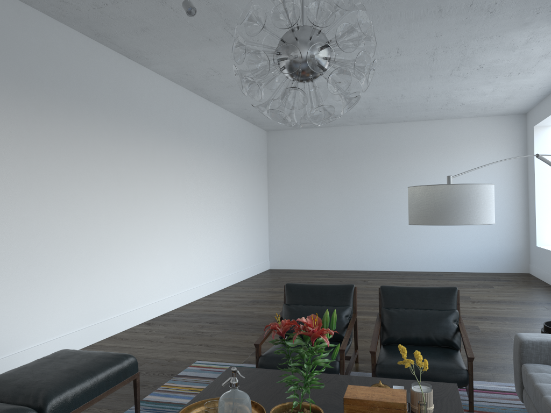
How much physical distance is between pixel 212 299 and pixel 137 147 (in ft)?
8.94

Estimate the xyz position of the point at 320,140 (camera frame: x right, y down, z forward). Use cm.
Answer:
(102, -151, 1083)

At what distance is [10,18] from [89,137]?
1.34 metres

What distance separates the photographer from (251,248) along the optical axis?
32.6 ft

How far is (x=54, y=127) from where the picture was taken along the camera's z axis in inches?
178

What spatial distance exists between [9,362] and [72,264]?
3.54 ft

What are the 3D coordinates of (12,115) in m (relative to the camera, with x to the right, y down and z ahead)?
(-2.23, -0.77, 4.04)

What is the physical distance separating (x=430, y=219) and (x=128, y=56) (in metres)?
4.53

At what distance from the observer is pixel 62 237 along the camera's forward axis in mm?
4601

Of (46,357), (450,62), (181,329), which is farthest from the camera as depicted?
(450,62)

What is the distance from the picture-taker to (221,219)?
27.6ft

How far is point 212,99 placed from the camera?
26.0 ft

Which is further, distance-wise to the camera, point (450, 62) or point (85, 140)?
point (450, 62)

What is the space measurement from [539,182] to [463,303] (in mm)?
3814

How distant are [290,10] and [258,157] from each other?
8.94 metres

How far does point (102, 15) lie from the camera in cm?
450

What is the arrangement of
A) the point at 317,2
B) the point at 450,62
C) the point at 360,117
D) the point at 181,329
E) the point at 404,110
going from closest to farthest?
1. the point at 317,2
2. the point at 181,329
3. the point at 450,62
4. the point at 404,110
5. the point at 360,117

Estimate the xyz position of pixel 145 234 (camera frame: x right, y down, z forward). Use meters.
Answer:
(-1.64, 0.36, 6.02)

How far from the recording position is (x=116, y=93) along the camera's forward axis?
5.49 m

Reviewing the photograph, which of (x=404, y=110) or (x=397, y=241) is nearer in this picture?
(x=404, y=110)

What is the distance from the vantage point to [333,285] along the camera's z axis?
13.8 ft

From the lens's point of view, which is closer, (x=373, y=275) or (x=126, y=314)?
(x=126, y=314)

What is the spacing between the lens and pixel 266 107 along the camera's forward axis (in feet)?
6.11
